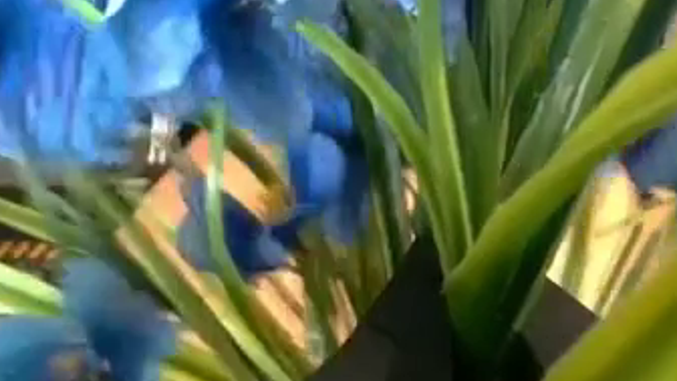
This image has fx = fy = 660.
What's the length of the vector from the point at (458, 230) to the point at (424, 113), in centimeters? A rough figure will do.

2 centimeters

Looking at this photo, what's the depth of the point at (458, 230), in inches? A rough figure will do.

4 inches

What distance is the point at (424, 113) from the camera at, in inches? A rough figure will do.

4 inches

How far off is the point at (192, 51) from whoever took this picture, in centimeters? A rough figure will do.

11 centimeters

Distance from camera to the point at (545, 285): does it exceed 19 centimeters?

No

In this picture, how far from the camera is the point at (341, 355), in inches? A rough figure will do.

3 inches

